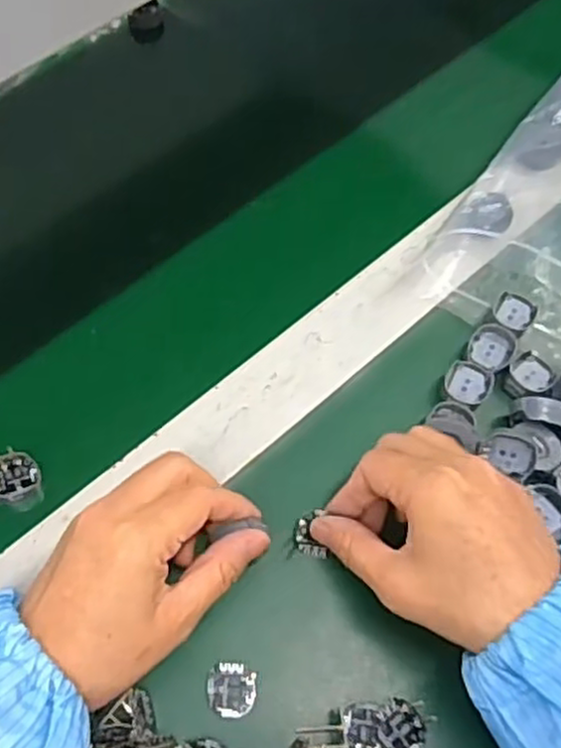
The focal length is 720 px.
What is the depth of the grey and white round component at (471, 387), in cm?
41.4
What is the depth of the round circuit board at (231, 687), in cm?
34.9
